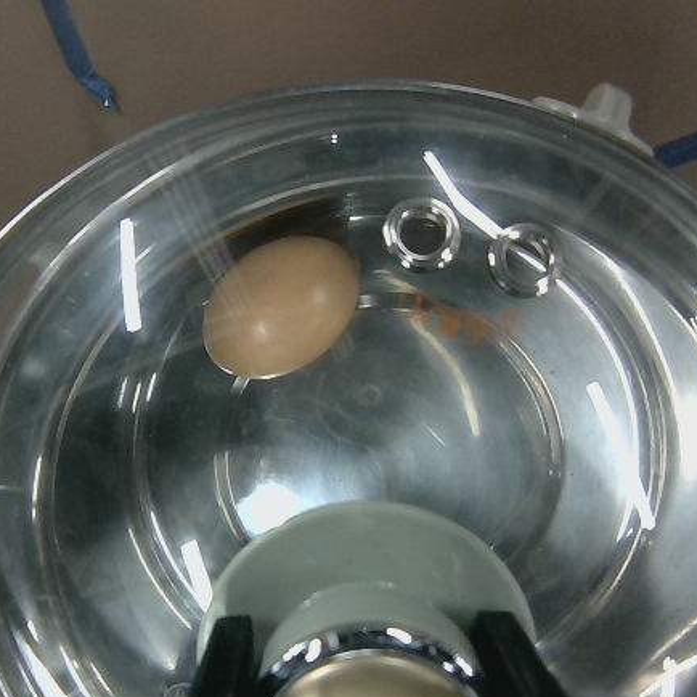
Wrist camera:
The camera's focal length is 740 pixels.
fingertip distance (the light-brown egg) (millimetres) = 125
